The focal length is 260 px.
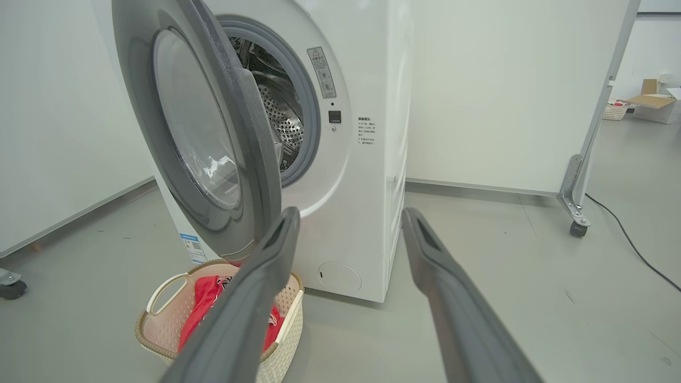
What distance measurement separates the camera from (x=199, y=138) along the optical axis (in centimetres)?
57.6

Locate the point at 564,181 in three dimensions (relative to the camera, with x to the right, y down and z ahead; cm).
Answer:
(86.3, -12.1, 97.7)

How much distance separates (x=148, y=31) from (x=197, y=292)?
55.0 centimetres

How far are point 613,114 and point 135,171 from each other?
3.650 meters

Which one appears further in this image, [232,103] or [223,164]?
[223,164]

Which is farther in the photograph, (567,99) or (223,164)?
(567,99)

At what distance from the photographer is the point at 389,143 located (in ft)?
1.606

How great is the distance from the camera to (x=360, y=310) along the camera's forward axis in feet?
2.296

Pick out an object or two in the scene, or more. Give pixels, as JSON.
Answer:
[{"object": "drum", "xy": [276, 117]}]

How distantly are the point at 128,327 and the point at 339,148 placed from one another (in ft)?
2.419

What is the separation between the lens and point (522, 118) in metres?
0.908

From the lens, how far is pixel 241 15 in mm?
425

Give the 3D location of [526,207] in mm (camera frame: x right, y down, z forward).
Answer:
(783, -20, 1078)

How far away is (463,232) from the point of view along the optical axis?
3.163 feet

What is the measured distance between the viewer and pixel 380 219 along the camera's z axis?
0.549 metres

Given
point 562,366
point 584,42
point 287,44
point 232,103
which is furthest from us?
point 584,42

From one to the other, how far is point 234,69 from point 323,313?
23.65 inches

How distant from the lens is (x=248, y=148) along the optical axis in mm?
296
